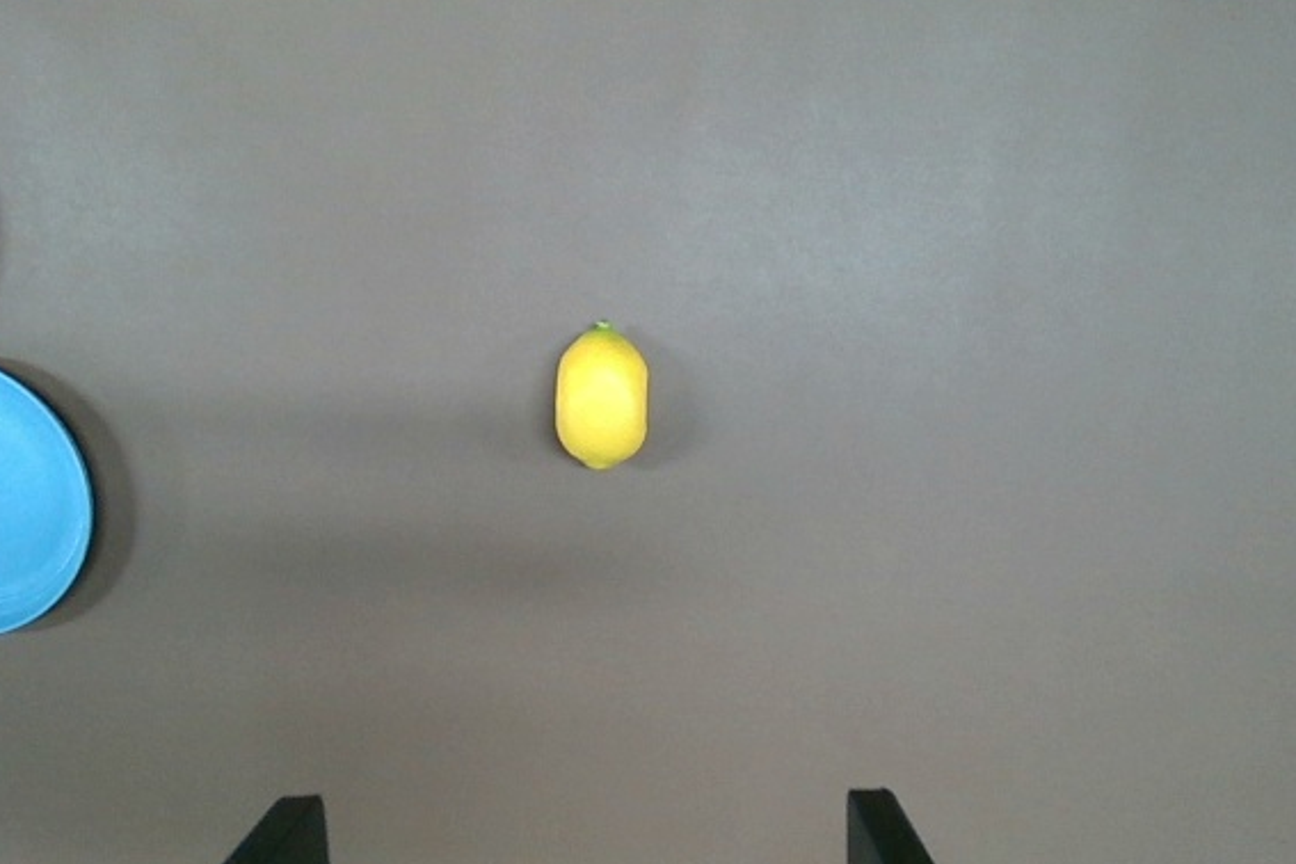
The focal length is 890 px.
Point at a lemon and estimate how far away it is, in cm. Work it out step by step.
Pixel: (604, 369)
Edge pixels: (598, 467), (604, 323)
Apparent span = √((604 − 598)² + (467 − 323)²) = 144 px
Physical span ≈ 8.9 cm
Distance = focal length × physical span / apparent span = 890 × 8.9 / 144 = 55.0 cm
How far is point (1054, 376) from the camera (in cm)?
58.0
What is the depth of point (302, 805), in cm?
14.5
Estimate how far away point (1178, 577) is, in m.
0.605
